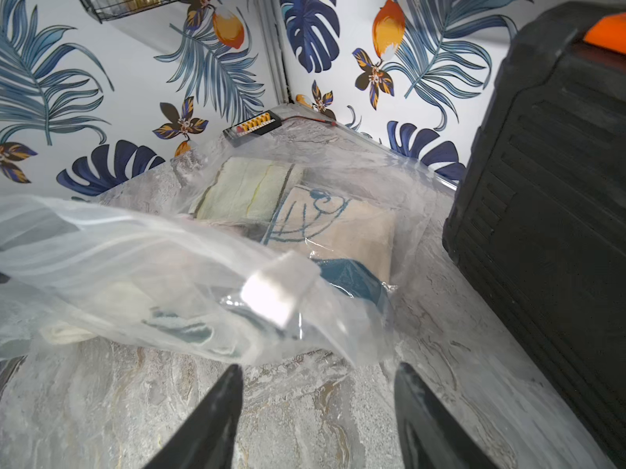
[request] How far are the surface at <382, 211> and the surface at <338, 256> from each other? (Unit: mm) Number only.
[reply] 123
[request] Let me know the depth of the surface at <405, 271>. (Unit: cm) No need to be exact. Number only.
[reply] 39
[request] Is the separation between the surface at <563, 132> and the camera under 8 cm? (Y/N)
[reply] N
